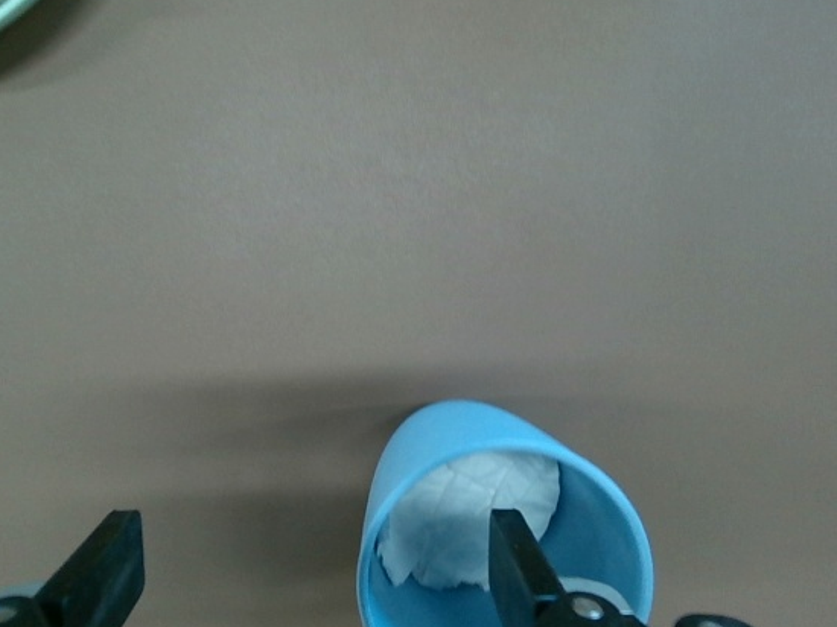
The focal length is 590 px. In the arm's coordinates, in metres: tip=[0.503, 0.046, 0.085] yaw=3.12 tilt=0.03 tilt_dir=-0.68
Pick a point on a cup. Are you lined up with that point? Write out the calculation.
Cup: pixel (595, 541)
Where the gripper would land: (336, 428)
Error right in the image ~ 0.086 m
Error up in the image ~ -0.018 m
Image right, in the arm's axes = (cos(yaw), sin(yaw)) = (cos(3.12), sin(3.12)) = (-1.000, 0.022)
Image up, in the arm's axes = (-sin(yaw), cos(yaw)) = (-0.022, -1.000)
Move = error right * image right + error up * image up = 0.086 * (-1.000, 0.022) + (-0.018) * (-0.022, -1.000) = (-0.086, 0.020) m
Target = tip + move = (0.503, 0.046) + (-0.086, 0.020) = (0.417, 0.066) m
Distance to move = sqrt((-0.086)**2 + 0.020**2) = 0.088 m
Lined up (within 0.02 m)? 0.088 >= 0.02, so no
